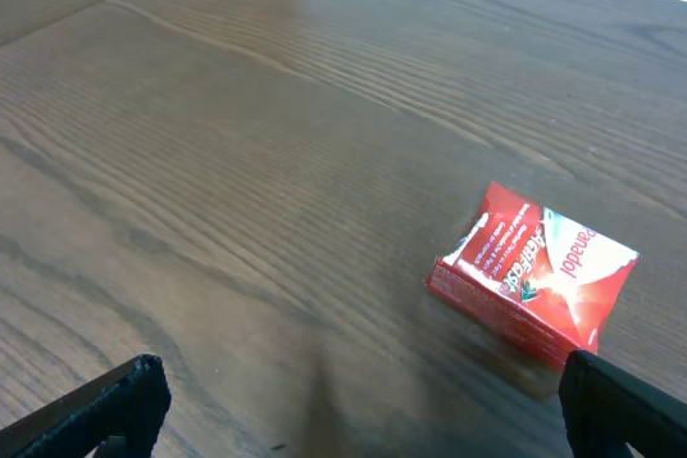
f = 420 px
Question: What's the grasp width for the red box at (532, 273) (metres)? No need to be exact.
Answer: 0.08 metres.

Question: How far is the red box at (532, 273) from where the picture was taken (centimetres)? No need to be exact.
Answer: 20 centimetres.

